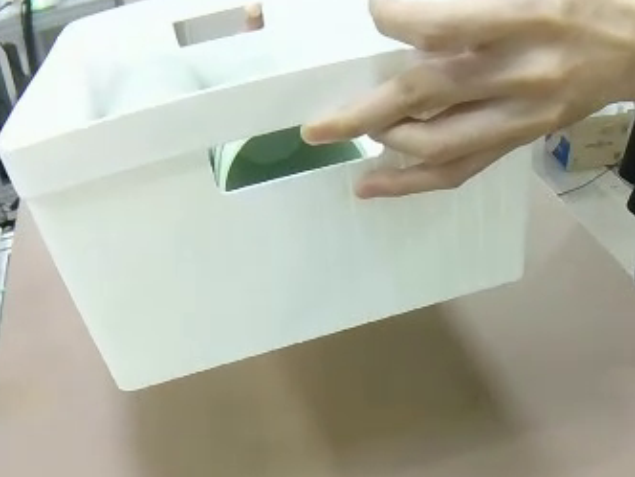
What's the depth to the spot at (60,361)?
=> 0.588 m.
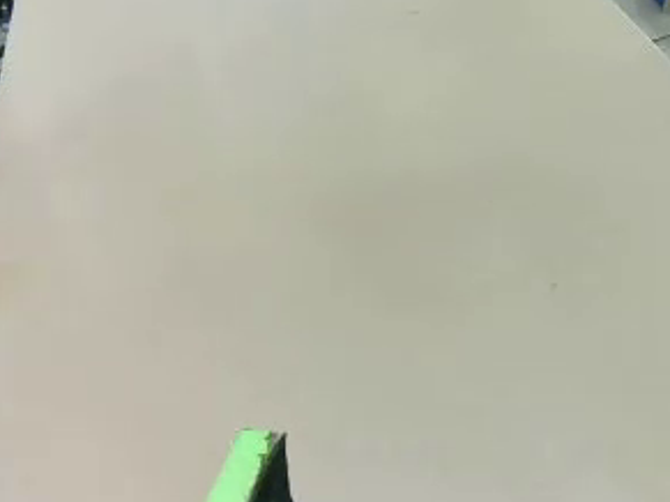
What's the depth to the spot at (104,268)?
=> 0.579 m.
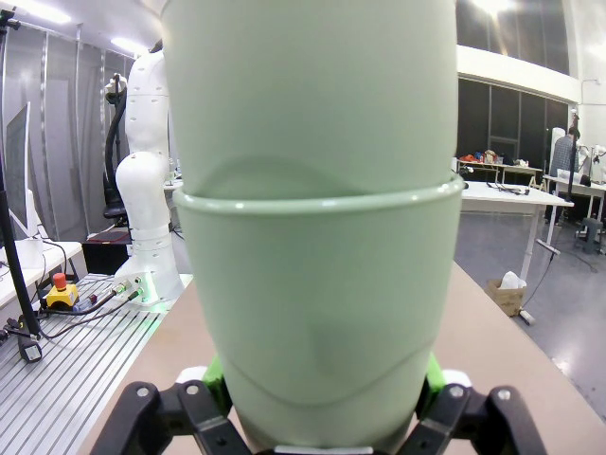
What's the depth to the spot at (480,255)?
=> 3.335 m.
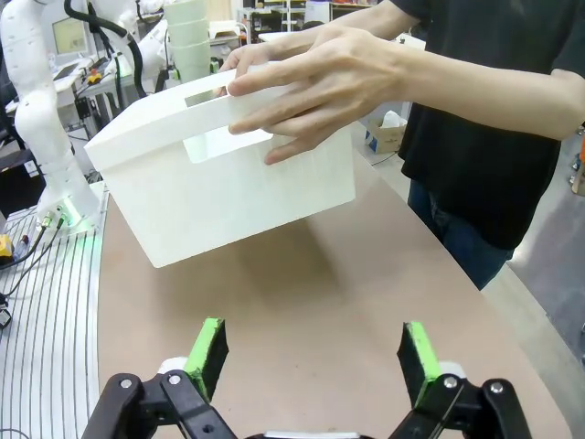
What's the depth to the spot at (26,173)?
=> 1.902 m.
